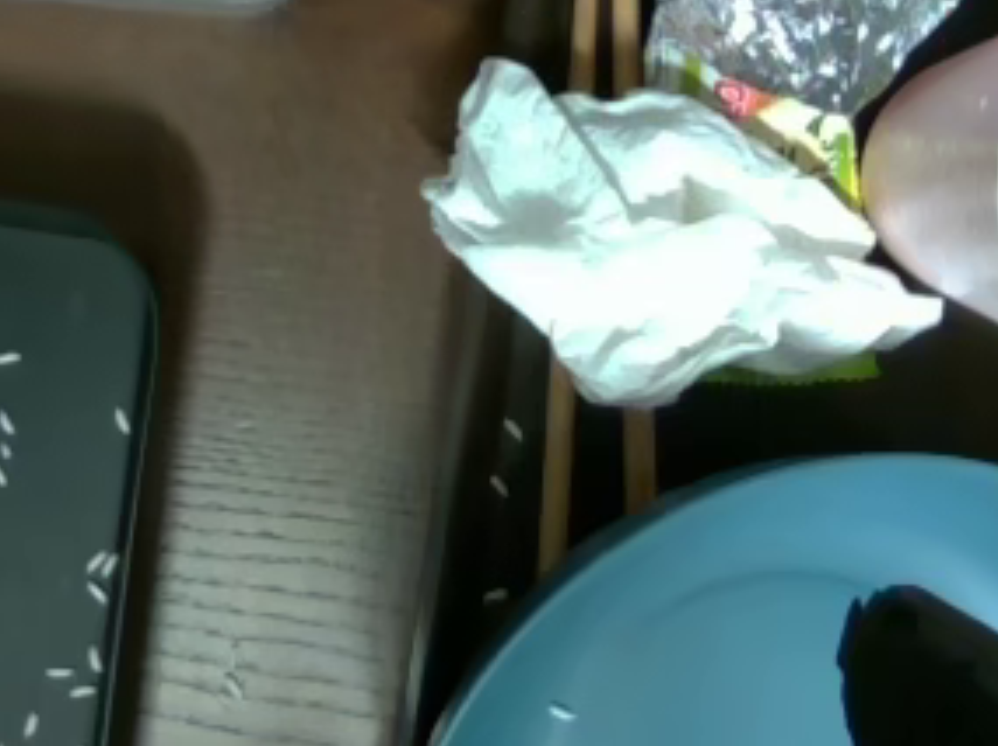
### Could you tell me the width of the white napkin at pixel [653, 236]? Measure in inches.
2.4

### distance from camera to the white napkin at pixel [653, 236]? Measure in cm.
24.5

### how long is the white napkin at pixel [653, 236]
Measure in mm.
97

